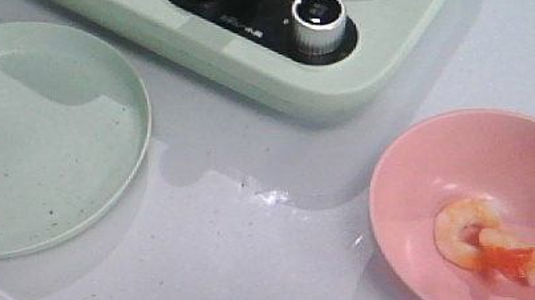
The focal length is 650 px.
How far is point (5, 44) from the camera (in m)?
0.465
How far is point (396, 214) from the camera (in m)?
0.374
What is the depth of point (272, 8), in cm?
40.7
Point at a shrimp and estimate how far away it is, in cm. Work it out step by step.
Location: (459, 222)
Endpoints: (467, 198), (467, 268)
Apparent size = 268 - 198 = 70 px
Real size ≈ 4.2 cm
Depth = focal length · real size / apparent size = 650 · 4.2 / 70 = 39.0 cm
